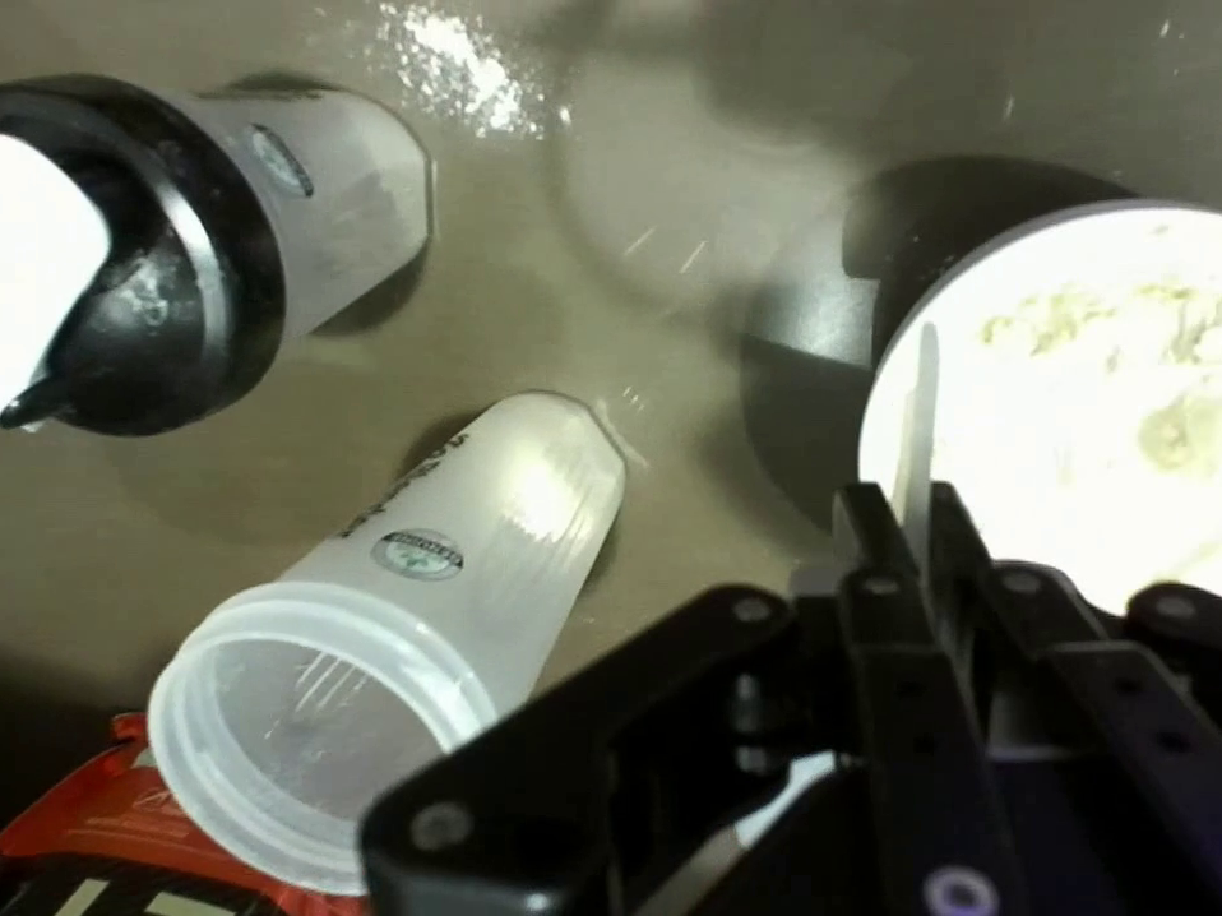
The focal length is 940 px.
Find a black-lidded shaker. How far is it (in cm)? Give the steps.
Location: (174, 259)
Endpoints: (173, 95), (173, 429)
Size in the image = 429 - 95 = 334 px
Physical size ≈ 8.8 cm
Distance from the camera = focal length × physical size / size in the image = 940 × 8.8 / 334 = 24.8 cm
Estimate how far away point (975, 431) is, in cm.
31.9
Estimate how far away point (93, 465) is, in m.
0.454
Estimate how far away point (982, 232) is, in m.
0.341
